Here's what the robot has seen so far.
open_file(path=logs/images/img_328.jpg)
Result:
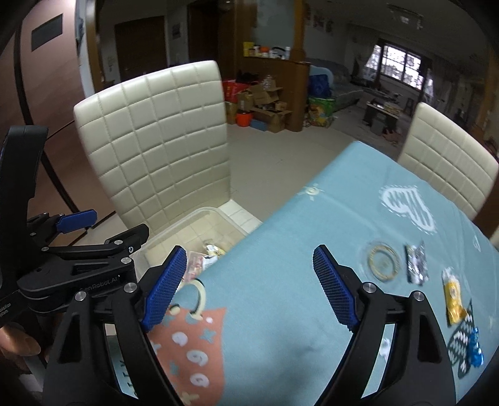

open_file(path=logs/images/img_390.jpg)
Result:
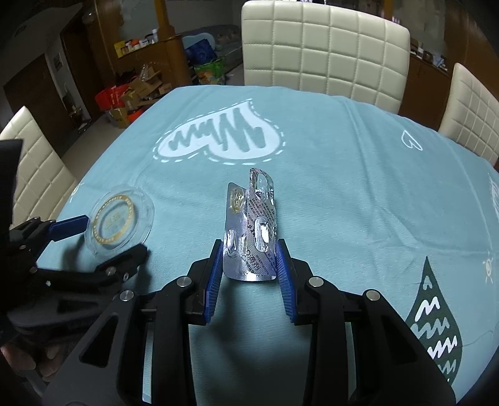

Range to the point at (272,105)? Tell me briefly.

Depth: 271 millimetres.

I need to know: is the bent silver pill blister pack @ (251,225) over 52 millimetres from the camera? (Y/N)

Y

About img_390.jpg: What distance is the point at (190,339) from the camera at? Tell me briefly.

It's roughly 103 millimetres from the lens.

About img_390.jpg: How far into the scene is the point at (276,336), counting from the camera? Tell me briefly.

I'd say 103 millimetres.

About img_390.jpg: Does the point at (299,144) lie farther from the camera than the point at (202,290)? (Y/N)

Y

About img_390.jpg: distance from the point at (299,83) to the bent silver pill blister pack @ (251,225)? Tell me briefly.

The distance is about 410 millimetres.

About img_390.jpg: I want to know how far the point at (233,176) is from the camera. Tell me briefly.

Looks like 187 millimetres.

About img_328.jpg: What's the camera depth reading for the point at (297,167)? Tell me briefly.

Looks like 1684 millimetres.

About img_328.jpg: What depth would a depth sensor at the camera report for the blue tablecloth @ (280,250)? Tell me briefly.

254 millimetres or so.

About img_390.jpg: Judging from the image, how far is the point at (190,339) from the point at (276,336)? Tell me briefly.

59 millimetres

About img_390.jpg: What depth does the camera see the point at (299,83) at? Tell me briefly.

Its depth is about 382 millimetres.

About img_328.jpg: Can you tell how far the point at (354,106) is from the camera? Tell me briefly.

I'd say 3346 millimetres.

